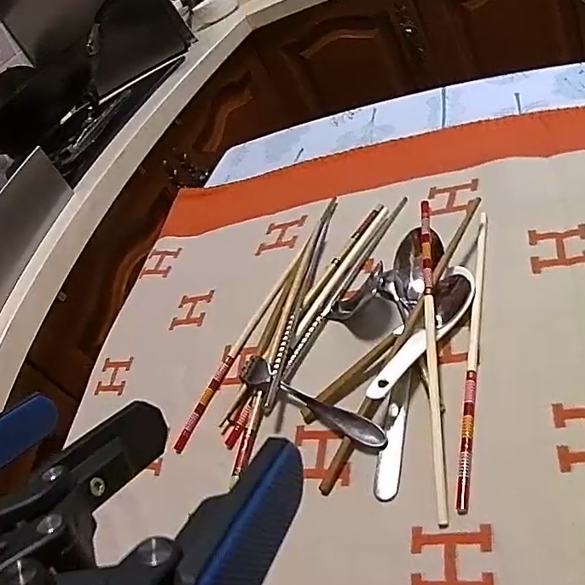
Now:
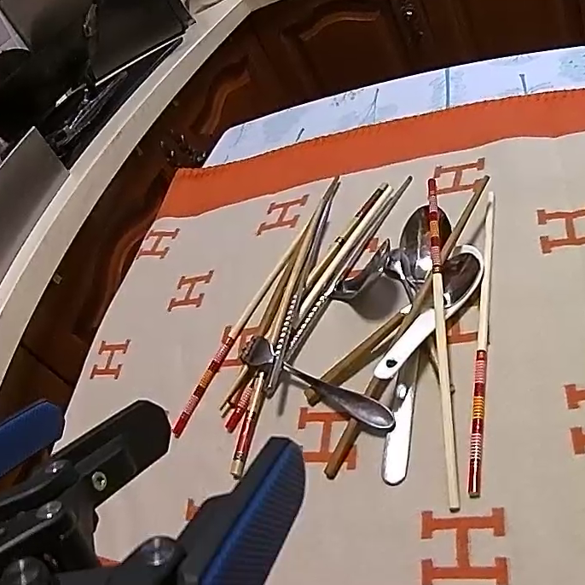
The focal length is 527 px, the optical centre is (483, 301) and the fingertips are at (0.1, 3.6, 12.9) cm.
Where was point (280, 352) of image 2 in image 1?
[278, 371]
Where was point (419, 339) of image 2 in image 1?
[411, 360]
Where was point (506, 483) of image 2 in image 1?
[493, 500]
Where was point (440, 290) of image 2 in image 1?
[432, 311]
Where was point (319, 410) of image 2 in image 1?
[314, 428]
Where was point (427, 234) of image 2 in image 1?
[419, 256]
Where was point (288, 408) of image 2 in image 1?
[285, 425]
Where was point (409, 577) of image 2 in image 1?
out of view
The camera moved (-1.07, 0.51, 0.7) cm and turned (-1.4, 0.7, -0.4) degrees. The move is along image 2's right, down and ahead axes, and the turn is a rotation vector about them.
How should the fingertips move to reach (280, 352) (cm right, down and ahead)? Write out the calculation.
In image 1: (278, 371)
Lens distortion: too large to triangulate
Estimated depth ≈ 35.6 cm
Right of the camera ≈ -14.5 cm
Down from the camera ≈ 3.6 cm
Offset = (right, down, depth) - fingertips = (-14.5, 3.6, 35.6) - (0.1, 3.6, 12.9) = (-14.6, 0.0, 22.7) cm
Between the fingers? no
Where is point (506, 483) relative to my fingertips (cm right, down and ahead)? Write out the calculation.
In image 1: (493, 500)
Lens distortion: small
Without the rotation = (493, 500) rotated by (1.4, -0.7, 0.4) degrees = (485, 485)
Shift in x = 485 - 506 = -21 px
Pixels from centre = 485 - 483 = 2 px
Depth = (focal length * move right - pixels from centre * move ahead) / shift = (527 * (-1.07) - 2 * 0.7) / (-21) = (-563.89 - 1.4) / (-21) = -565.29 / (-21) = 26.9 cm
Right of the camera ≈ 1.2 cm
Down from the camera ≈ 9.7 cm
Offset = (right, down, depth) - fingertips = (1.2, 9.7, 26.9) - (0.1, 3.6, 12.9) = (1.1, 6.1, 14.0) cm
Between the fingers? no
